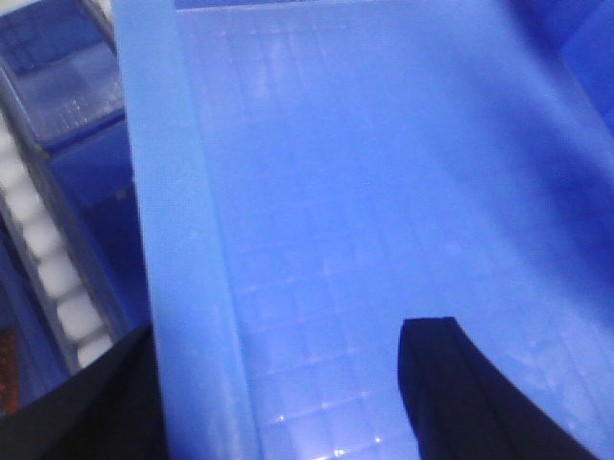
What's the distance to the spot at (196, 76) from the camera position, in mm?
around 297 mm
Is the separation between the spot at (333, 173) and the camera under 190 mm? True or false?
false
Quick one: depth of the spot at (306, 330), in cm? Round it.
around 25 cm
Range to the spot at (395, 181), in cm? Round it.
around 29 cm
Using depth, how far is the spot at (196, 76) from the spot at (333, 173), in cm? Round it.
around 11 cm
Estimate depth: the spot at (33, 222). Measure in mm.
around 370 mm
